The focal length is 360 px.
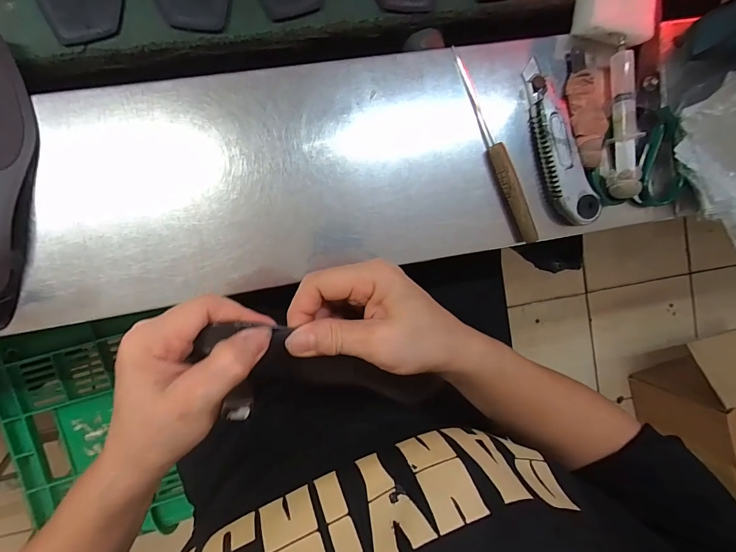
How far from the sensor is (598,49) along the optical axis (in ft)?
1.220

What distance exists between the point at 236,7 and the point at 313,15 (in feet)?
0.237

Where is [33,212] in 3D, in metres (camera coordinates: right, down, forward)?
(-0.291, -0.055, 0.315)

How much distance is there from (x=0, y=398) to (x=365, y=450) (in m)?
0.609

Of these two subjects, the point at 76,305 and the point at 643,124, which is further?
the point at 643,124

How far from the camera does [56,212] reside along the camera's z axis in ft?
1.048

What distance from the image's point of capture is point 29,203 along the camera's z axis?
312 mm

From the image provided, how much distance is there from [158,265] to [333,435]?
0.713ft

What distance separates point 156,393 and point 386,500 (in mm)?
137

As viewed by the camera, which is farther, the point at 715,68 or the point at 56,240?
the point at 715,68

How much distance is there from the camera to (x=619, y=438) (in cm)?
28.0

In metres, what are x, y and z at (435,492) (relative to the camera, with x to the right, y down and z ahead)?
(0.036, 0.116, 0.193)

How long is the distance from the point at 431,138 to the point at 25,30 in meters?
0.374

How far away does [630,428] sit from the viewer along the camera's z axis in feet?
0.964

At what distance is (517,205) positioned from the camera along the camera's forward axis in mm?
350

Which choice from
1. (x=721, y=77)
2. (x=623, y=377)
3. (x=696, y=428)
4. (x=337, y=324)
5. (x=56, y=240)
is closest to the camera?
(x=337, y=324)

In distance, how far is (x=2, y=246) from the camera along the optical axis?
0.299m

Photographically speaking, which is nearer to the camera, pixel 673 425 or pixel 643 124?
pixel 643 124

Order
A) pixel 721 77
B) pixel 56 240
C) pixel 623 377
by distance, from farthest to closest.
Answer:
pixel 623 377 > pixel 721 77 > pixel 56 240

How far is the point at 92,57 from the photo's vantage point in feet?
1.079

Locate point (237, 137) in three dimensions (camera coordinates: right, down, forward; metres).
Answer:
(-0.118, -0.125, 0.328)

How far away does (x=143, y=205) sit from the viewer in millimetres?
321

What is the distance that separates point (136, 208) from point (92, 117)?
0.084 metres
